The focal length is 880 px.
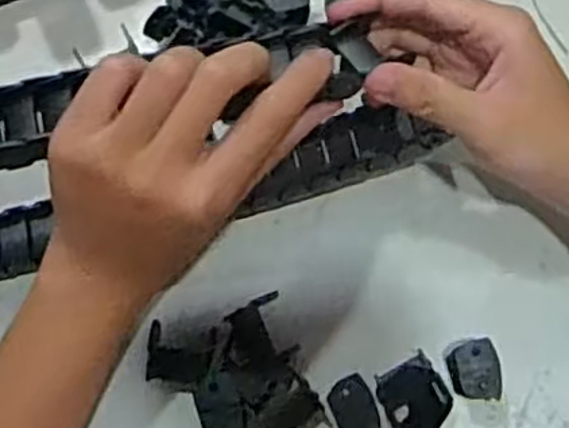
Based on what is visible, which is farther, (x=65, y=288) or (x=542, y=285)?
(x=542, y=285)

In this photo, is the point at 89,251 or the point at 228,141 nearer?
the point at 228,141

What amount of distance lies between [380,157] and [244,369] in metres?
0.123

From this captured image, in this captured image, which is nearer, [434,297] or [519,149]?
[519,149]

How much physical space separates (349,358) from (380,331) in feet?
0.069

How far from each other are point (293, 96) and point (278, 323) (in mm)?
138

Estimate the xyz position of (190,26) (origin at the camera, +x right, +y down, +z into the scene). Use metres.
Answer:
(-0.051, -0.101, 0.471)

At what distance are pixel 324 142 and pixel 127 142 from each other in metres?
0.134

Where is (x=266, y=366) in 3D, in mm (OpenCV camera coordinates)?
(-8, 74, 444)

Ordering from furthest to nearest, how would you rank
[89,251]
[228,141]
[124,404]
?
[124,404]
[89,251]
[228,141]

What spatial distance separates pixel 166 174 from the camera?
33.4 cm

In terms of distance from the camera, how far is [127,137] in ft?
1.092

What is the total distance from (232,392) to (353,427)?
0.197 feet

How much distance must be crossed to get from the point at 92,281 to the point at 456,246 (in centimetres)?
18.9

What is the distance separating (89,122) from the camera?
0.339 meters

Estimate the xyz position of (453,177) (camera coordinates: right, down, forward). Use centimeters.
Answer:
(9.2, -2.0, 47.3)

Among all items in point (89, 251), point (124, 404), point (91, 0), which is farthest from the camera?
point (91, 0)

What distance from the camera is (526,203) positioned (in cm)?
46.5

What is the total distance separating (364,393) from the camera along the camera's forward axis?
1.414ft

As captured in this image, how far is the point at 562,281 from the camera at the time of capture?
456 mm

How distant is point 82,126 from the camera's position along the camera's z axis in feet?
1.118

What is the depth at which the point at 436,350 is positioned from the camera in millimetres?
451

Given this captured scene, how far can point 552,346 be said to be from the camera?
17.63 inches
